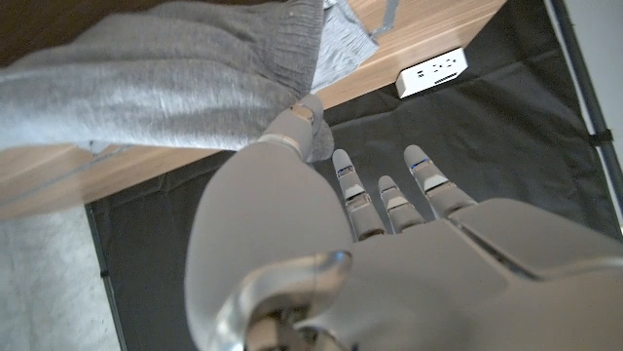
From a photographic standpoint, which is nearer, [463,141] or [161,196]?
[463,141]

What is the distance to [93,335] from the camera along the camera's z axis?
2.725 ft

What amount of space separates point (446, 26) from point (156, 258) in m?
1.041

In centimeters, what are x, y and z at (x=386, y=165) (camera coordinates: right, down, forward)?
(21.1, -5.3, 60.8)

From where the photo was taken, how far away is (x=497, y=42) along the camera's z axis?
0.532 meters

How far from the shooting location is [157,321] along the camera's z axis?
79.2cm

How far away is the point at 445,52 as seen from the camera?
51.4cm

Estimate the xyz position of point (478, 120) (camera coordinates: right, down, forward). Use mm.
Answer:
(426, -154, 552)

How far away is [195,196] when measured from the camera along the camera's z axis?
2.425 feet

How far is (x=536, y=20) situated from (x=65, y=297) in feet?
5.344

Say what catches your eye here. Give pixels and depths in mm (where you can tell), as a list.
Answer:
- cloth (185, 83)
- white adapter (434, 71): 520 mm

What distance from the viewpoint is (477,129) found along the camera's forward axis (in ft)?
1.813

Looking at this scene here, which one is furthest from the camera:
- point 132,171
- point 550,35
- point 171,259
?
point 171,259

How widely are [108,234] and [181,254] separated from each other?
351mm

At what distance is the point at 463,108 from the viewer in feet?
1.839

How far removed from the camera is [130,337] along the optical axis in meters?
0.827

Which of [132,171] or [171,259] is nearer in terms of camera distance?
[132,171]

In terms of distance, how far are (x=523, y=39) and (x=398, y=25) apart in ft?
1.326
